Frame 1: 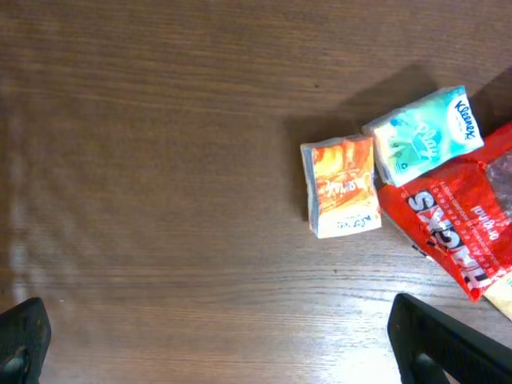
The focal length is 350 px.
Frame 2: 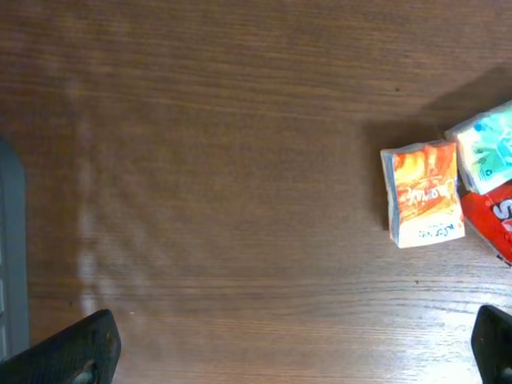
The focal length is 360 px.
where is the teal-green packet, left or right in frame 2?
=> right
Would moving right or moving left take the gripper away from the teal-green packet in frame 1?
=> left
